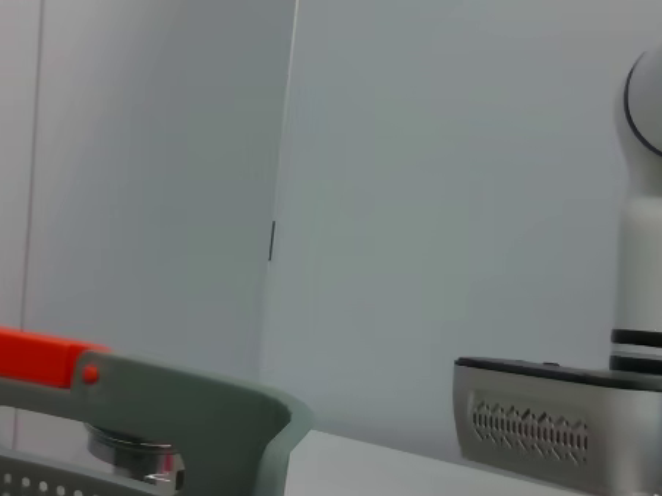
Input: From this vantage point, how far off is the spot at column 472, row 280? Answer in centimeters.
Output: 88.5 cm.
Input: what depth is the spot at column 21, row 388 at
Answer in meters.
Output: 0.437 m.
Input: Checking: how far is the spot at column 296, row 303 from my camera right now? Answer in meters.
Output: 0.925 m.
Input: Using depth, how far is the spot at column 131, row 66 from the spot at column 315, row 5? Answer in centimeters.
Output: 29.9 cm.
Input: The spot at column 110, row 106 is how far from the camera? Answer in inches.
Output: 24.5 in.
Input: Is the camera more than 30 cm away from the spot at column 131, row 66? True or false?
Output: True.
